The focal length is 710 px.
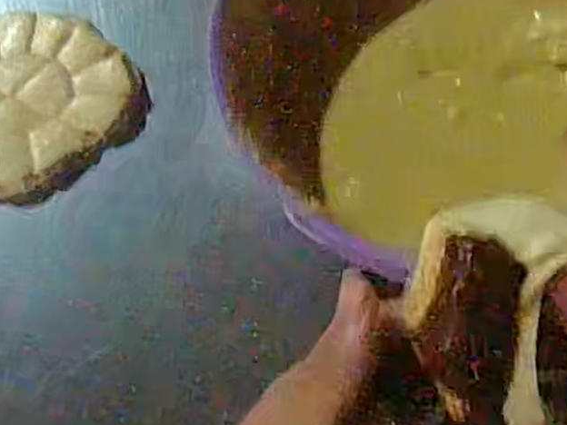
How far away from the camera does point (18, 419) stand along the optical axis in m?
0.481

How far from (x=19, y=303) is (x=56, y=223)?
0.063 m

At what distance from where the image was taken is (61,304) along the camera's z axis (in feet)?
1.660

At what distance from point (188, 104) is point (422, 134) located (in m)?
0.174

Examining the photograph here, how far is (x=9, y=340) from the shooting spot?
19.37 inches

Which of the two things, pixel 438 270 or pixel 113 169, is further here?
pixel 113 169

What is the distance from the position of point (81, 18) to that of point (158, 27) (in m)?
0.063

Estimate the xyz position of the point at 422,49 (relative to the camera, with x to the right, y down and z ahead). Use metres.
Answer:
(0.097, -0.120, 0.532)

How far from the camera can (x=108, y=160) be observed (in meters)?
0.533

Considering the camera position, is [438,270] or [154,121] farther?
[154,121]

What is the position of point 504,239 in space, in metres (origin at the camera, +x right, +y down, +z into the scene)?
(0.061, 0.006, 0.220)

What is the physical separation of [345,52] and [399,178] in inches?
3.86

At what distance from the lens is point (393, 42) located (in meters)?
0.528

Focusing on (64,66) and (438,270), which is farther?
(64,66)

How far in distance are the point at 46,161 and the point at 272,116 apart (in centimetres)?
17.3

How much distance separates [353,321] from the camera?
23.6 cm

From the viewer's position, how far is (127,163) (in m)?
0.536

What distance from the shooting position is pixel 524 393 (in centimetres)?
23.0

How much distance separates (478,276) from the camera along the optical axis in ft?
0.735

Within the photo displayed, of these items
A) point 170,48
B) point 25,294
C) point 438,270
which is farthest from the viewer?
point 170,48

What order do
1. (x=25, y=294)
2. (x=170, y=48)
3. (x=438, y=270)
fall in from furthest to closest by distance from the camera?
(x=170, y=48) > (x=25, y=294) > (x=438, y=270)

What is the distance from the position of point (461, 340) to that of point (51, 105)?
0.391 m

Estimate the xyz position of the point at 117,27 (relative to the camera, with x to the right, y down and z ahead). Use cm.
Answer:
(-13.6, -15.2, 55.9)
